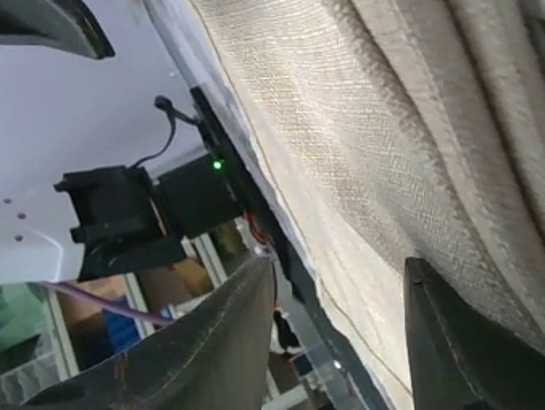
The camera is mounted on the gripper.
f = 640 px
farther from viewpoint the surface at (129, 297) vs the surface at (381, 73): surface at (129, 297)
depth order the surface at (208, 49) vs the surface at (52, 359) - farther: surface at (52, 359)
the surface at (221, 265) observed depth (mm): 2630
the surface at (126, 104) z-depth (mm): 832
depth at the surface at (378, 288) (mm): 212
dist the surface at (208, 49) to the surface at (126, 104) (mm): 490
